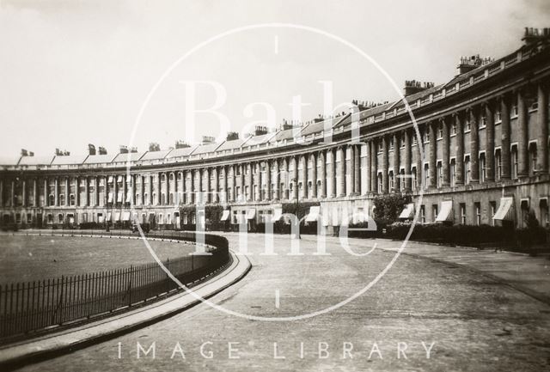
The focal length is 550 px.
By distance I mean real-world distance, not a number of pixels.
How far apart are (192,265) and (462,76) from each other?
3966 centimetres

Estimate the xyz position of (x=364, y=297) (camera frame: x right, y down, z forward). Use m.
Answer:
(2.67, 3.32, 16.39)

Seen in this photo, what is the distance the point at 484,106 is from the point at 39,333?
40.8 m

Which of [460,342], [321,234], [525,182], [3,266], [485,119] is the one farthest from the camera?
[321,234]

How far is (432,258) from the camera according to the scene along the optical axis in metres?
29.1

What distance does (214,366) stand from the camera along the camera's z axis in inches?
362

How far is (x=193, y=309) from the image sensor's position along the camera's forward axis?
50.1ft

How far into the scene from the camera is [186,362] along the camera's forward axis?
948cm

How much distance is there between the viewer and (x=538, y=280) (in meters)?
19.1

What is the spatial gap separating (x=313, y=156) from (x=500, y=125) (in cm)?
3682

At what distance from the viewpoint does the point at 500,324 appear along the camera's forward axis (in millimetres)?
12211

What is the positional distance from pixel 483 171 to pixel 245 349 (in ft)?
125

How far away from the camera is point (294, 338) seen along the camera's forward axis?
438 inches

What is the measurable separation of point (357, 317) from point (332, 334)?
202 centimetres

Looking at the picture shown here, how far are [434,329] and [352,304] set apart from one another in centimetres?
366

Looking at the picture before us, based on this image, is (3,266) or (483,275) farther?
(3,266)

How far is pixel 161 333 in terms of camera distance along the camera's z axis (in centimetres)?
1204

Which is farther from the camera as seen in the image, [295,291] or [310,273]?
[310,273]

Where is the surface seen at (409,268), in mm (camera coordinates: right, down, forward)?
(5953, 3652, 24391)

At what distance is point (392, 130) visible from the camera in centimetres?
6016

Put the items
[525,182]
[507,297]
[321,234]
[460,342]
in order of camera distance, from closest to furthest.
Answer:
[460,342] < [507,297] < [525,182] < [321,234]

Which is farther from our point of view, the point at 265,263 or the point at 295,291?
the point at 265,263

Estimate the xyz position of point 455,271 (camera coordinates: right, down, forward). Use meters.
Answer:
(7.46, 3.55, 22.73)
